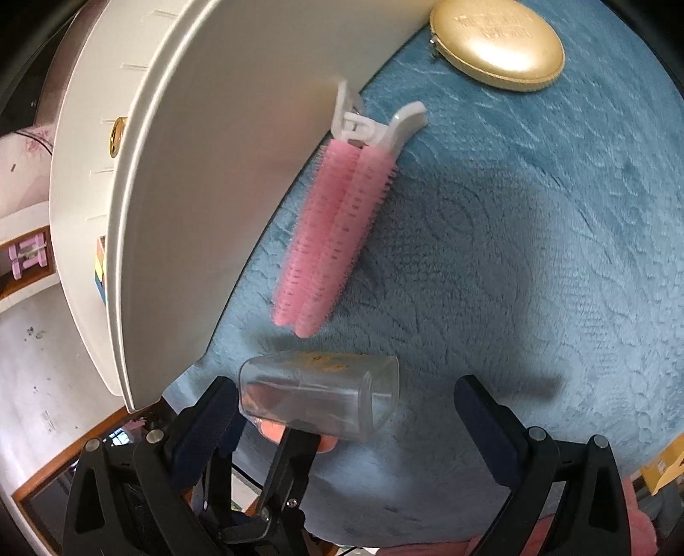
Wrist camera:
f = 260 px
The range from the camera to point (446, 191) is 9.3 cm.
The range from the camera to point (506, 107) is 6.9 cm.
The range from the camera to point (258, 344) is 16.4 cm.
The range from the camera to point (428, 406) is 13.1 cm.
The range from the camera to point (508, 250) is 9.1 cm.
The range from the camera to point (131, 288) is 6.7 cm.
